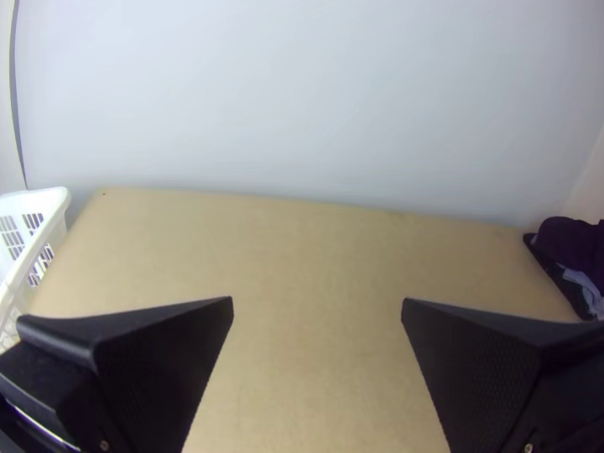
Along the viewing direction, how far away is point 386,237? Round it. 20 inches.
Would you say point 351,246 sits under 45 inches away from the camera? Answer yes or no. Yes.
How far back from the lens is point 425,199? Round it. 28 inches.
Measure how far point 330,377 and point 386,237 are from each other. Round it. 11 inches.
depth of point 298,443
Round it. 8 inches.
